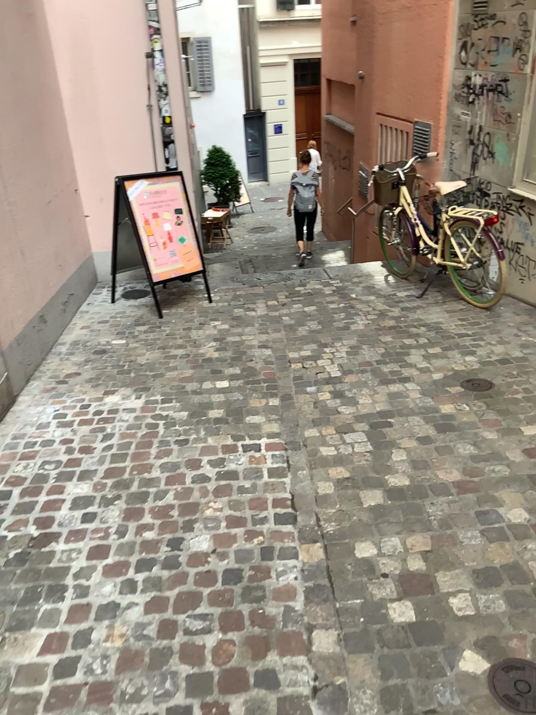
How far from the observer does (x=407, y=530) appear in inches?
89.8

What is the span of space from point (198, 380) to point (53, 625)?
75.5 inches

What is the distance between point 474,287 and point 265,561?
318 centimetres

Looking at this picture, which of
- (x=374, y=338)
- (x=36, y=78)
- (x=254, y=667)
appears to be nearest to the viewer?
(x=254, y=667)

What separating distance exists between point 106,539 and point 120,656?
23.1 inches

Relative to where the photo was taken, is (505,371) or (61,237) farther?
(61,237)

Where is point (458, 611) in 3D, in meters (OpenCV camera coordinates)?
(0.61, 0.84, 1.89)

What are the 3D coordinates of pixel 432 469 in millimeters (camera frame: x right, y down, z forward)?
(740, 533, 2648)

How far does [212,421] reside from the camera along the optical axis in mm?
3205

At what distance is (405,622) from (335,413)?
1.45 metres

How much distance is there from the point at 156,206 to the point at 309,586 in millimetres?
3630

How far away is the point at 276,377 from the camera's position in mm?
3701

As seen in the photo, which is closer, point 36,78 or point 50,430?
point 50,430

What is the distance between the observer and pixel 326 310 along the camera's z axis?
488cm

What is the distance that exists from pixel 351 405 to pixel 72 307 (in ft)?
8.79

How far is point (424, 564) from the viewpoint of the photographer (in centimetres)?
210

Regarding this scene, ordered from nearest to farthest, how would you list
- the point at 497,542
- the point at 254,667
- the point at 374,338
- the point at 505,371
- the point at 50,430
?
the point at 254,667
the point at 497,542
the point at 50,430
the point at 505,371
the point at 374,338

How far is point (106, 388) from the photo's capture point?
3635 mm

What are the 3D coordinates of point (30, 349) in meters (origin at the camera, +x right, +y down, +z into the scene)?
(-1.51, 0.00, 3.79)

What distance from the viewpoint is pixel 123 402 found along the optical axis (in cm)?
345

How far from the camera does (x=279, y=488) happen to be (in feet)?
8.61

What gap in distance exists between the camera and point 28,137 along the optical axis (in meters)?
4.05

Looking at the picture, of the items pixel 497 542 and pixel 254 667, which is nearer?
pixel 254 667
